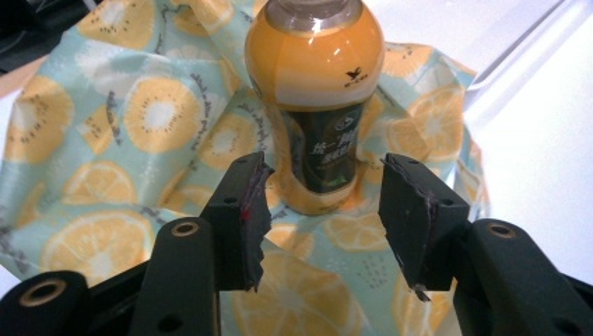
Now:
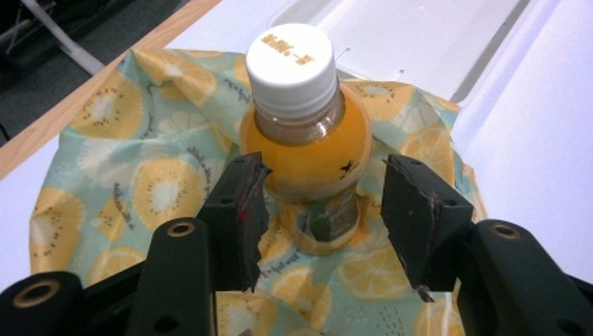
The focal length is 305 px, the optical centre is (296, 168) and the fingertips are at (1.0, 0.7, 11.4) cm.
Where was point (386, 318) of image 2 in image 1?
[369, 266]
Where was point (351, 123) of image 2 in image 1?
[367, 26]
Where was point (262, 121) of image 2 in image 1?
[274, 7]
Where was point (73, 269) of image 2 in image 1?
[50, 173]
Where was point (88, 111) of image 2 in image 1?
[97, 15]
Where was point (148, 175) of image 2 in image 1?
[146, 92]
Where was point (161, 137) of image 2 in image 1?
[167, 57]
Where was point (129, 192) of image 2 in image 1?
[123, 106]
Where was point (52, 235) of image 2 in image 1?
[33, 125]
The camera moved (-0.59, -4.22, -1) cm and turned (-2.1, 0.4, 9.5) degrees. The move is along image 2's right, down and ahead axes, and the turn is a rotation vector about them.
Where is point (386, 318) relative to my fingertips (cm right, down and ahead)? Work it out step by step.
Same point in image 1: (369, 266)
Lens distortion: small
Without the rotation = (369, 266) rotated by (2.1, -0.4, -9.5) degrees = (380, 241)
Disparity in y = 241 − 318 = -77 px
Pixels from centre = 241 − 168 = 73 px
Depth = (focal length × move down − pixels from centre × move ahead) / disparity = (305 × (-4.22) − 73 × (-1)) / (-77) = (-1287.1 − (-73)) / (-77) = -1214.1 / (-77) = 15.8 cm
Right of the camera = (x − centre x) × depth / focal length = (386 − 296) × 15.8 / 305 = 4.7 cm
Down from the camera = (y − centre y) × depth / focal length = (318 − 168) × 15.8 / 305 = 7.8 cm
From the fingertips = (right, down, depth) − fingertips = (4.7, 7.8, 15.8) − (1.0, 0.7, 11.4) = (3.7, 7.1, 4.4) cm
Would closing now pinch that exact spot? no
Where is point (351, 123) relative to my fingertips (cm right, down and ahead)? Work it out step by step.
Same point in image 1: (367, 26)
Lens distortion: small
Without the rotation = (367, 26) rotated by (2.1, -0.4, -9.5) degrees = (340, 3)
Disparity in y = 3 − 123 = -120 px
Pixels from centre = 3 − 168 = -165 px
Depth = (focal length × move down − pixels from centre × move ahead) / disparity = (305 × (-4.22) − (-165) × (-1)) / (-120) = (-1287.1 − 165) / (-120) = -1452.1 / (-120) = 12.1 cm
Right of the camera = (x − centre x) × depth / focal length = (351 − 296) × 12.1 / 305 = 2.2 cm
Down from the camera = (y − centre y) × depth / focal length = (123 − 168) × 12.1 / 305 = -1.8 cm
From the fingertips = (right, down, depth) − fingertips = (2.2, -1.8, 12.1) − (1.0, 0.7, 11.4) = (1.2, -2.5, 0.7) cm
Would closing now pinch that exact spot? no
